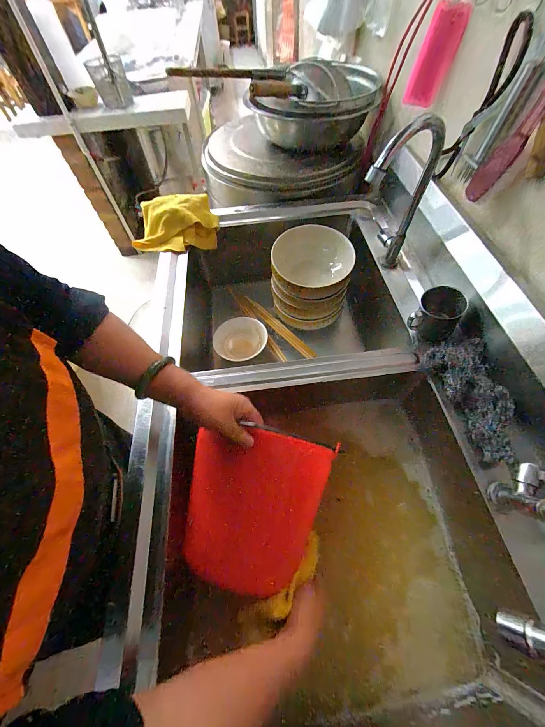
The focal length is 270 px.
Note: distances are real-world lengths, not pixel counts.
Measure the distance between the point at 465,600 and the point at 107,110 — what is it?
225.2cm

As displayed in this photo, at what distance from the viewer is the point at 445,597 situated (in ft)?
1.493

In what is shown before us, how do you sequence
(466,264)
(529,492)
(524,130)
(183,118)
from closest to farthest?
(529,492) < (524,130) < (466,264) < (183,118)

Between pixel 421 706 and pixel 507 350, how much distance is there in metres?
0.522

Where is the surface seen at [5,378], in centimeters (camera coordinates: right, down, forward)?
(-24.1, 1.4, 24.8)

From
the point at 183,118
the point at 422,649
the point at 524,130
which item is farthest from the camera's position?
the point at 183,118

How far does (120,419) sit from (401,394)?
20.28 inches

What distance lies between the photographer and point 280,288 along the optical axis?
2.324ft

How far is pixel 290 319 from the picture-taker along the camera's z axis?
2.519 feet

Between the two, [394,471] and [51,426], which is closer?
[51,426]

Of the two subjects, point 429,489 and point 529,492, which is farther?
point 429,489

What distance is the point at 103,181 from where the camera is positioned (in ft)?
5.239

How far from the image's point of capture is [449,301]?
0.483 m

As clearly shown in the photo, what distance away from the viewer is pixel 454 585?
460 millimetres

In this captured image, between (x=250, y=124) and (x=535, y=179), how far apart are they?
1.037 metres

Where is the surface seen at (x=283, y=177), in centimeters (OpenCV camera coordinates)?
(3.3, -53.5, 78.9)

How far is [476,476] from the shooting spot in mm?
407

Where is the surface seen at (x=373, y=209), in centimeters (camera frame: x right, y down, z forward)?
(28.7, -43.7, 77.7)

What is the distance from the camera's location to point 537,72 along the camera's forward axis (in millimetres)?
369

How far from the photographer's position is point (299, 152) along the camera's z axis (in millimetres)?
886

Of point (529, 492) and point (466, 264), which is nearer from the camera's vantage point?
point (529, 492)

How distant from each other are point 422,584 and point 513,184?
2.145 feet

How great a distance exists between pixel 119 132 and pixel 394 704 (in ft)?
7.760
